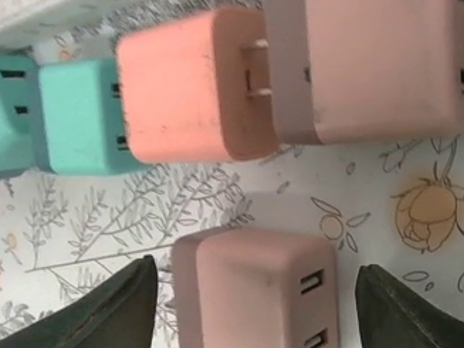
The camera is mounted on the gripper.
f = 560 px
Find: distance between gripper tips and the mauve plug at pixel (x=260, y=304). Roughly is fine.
Roughly 8 mm.
